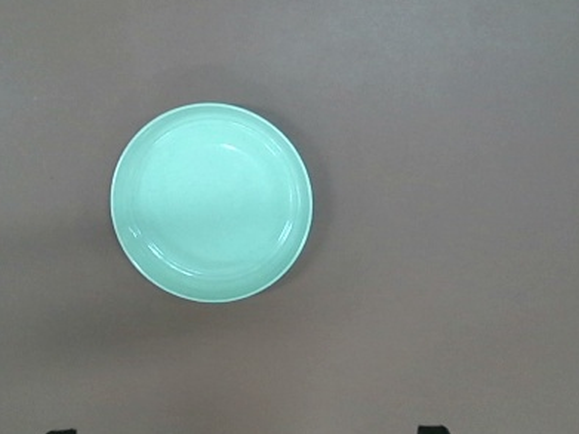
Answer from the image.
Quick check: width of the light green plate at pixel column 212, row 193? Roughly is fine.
20 cm

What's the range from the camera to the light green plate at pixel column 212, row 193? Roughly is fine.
I'd say 58 cm.

